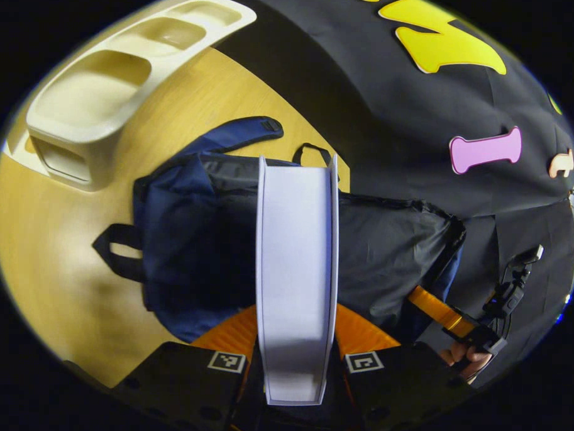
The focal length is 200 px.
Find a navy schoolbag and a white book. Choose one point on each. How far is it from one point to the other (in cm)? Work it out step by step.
Navy schoolbag: at (188, 243), depth ≈ 20.8 cm
White book: at (295, 255), depth ≈ 9.8 cm
Offset in the image plane ≈ 13.0 cm
Depth offset = 20.8 - 9.8 = 11.0 cm
Total distance = sqrt(offset in the image plane^2 + depth offset^2) = sqrt(13.0^2 + 11.0^2) = 17.0 cm
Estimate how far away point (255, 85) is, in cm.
32.3
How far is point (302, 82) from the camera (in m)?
0.331
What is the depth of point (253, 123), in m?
0.318
